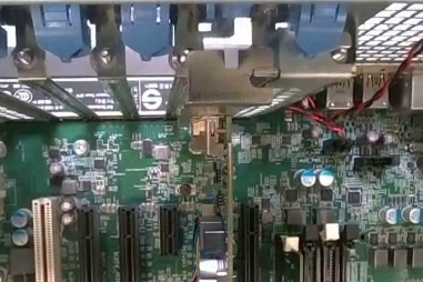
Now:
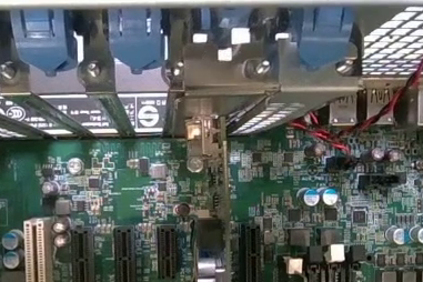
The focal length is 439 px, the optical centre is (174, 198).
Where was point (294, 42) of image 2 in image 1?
[293, 31]
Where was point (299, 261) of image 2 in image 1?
[295, 239]
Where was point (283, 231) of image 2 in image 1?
[281, 211]
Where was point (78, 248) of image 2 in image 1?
[84, 226]
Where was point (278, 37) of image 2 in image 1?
[277, 26]
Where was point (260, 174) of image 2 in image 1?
[259, 156]
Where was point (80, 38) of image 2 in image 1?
[93, 26]
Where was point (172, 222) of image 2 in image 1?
[174, 202]
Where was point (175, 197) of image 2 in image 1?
[178, 177]
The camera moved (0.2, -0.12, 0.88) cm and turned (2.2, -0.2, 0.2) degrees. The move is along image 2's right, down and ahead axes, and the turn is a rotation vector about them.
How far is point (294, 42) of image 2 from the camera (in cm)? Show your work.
Match in image 1: (293, 31)
Lens distortion: small
Corrected for the turn = (293, 31) rotated by (-2.2, 0.2, -0.2) degrees = (292, 49)
Shift in y = 49 − 42 = 7 px, too small to triangulate
Depth by eye ≈ 10.0 cm
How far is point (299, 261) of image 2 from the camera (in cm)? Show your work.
Match in image 1: (295, 239)
Lens distortion: small
Corrected for the turn = (295, 239) rotated by (-2.2, 0.2, -0.2) degrees = (297, 256)
Shift in y = 256 − 261 = -5 px, too small to triangulate
Depth by eye ≈ 19.9 cm
